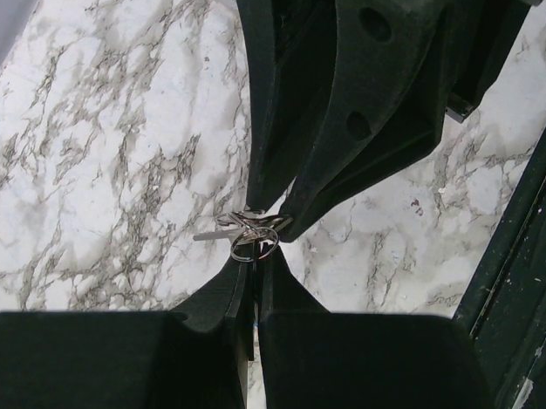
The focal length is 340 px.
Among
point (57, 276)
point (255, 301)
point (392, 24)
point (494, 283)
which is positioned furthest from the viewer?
point (57, 276)

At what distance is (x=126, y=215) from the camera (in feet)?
1.496

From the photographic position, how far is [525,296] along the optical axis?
0.378 m

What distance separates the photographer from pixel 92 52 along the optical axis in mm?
488

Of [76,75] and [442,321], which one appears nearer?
[442,321]

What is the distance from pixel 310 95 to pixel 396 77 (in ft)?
0.231

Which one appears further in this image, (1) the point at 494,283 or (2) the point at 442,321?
(1) the point at 494,283

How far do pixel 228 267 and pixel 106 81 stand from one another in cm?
47.0

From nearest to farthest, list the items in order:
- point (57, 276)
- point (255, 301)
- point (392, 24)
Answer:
point (392, 24) → point (255, 301) → point (57, 276)

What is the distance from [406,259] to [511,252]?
0.119 m

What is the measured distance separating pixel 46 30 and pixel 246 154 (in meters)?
0.361

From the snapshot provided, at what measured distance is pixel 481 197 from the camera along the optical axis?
39.3 centimetres

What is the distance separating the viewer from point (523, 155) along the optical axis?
0.391m

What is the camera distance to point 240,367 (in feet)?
0.262

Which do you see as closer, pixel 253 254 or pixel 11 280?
pixel 253 254

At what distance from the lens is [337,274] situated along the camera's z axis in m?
0.409

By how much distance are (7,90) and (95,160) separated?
18.5cm

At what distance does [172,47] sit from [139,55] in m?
0.048

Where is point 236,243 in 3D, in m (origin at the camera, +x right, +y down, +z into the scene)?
(-0.014, 0.015, 0.132)

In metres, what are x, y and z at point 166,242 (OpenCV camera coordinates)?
(-0.139, 0.050, 0.444)

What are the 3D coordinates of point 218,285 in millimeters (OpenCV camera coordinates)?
(-15, 23, 95)

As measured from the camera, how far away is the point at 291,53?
0.372ft

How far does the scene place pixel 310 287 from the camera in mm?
412
